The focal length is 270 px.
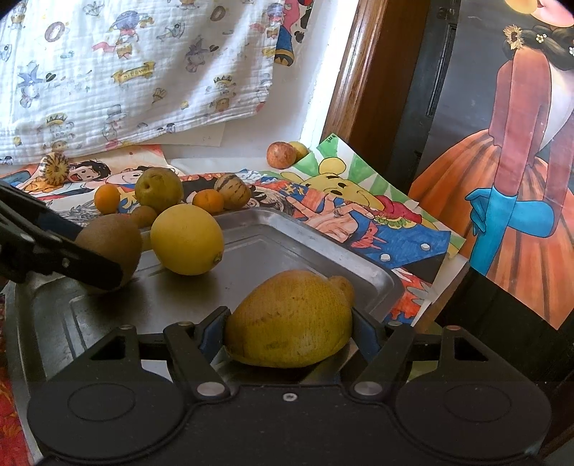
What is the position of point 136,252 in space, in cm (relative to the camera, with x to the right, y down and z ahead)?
(-10.1, 0.3, 15.6)

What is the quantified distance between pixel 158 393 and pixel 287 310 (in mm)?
73

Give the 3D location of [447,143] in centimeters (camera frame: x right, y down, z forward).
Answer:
(41.3, -27.3, 57.9)

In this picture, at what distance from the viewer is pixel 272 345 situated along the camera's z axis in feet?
0.364

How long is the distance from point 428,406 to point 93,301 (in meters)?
0.201

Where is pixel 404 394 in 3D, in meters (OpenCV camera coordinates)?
(0.026, 0.034, 0.051)

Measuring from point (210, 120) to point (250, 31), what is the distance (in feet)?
0.658

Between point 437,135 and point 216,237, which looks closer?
point 216,237

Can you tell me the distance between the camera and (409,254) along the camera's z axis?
27.5cm

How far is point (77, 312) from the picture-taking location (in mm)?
138

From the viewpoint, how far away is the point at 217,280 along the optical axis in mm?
210

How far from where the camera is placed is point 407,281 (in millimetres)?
245

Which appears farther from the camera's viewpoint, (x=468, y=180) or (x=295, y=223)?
(x=468, y=180)

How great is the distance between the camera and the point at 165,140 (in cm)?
43.3

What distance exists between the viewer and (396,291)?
0.725ft

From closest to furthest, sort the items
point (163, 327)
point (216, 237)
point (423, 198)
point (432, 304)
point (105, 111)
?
point (163, 327), point (216, 237), point (432, 304), point (105, 111), point (423, 198)

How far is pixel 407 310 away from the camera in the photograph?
216 millimetres

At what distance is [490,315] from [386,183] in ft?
1.551

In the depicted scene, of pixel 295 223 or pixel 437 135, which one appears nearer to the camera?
pixel 295 223

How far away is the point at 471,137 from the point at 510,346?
1.895 ft

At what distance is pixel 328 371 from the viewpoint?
0.130m

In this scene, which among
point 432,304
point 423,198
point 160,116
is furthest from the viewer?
point 423,198

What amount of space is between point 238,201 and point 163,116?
9.82 inches
